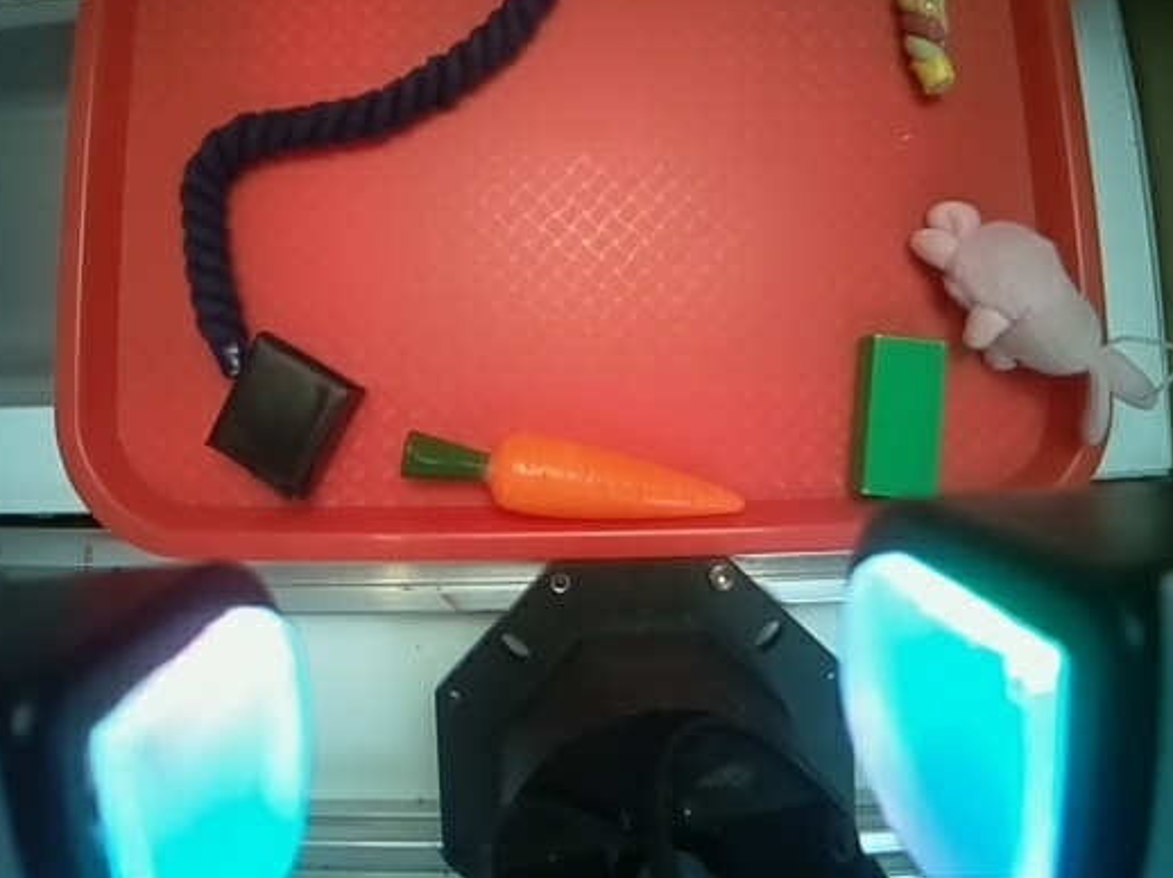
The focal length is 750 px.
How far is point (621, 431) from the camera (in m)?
0.28
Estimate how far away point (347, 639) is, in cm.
27.0
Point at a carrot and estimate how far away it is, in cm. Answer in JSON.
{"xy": [540, 474], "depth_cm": 26.0}
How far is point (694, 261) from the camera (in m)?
0.28
